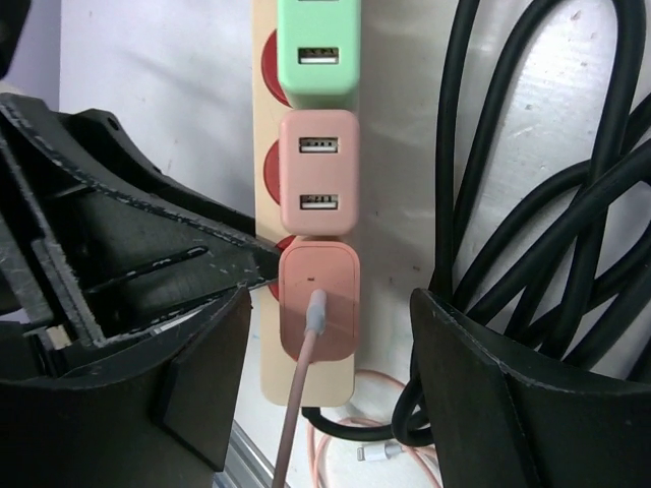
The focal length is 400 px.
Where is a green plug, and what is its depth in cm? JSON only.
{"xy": [319, 36], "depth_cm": 11.8}
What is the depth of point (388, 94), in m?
0.18
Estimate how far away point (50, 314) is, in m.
0.15
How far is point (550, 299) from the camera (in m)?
0.15
